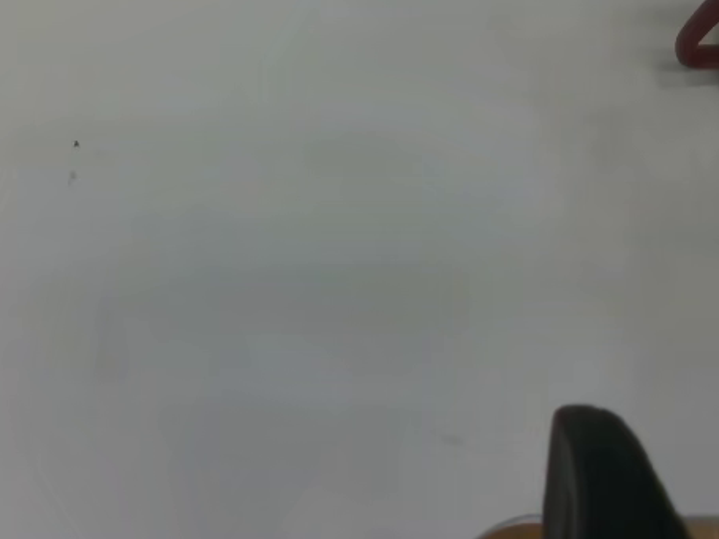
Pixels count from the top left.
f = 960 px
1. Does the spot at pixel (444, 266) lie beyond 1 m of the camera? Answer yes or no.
No.
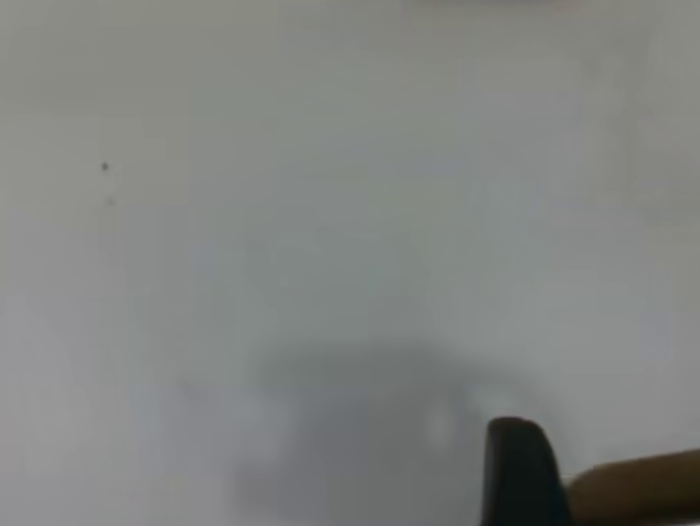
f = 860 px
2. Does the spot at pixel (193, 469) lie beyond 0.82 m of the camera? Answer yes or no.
No.
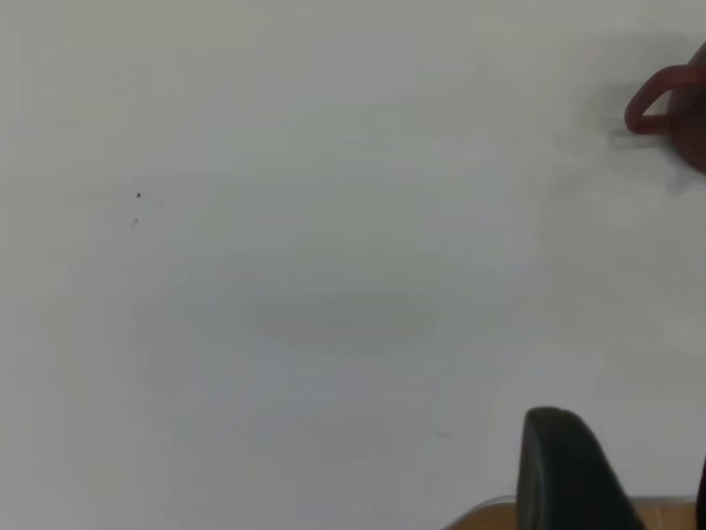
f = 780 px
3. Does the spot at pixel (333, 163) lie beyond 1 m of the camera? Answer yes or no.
No.
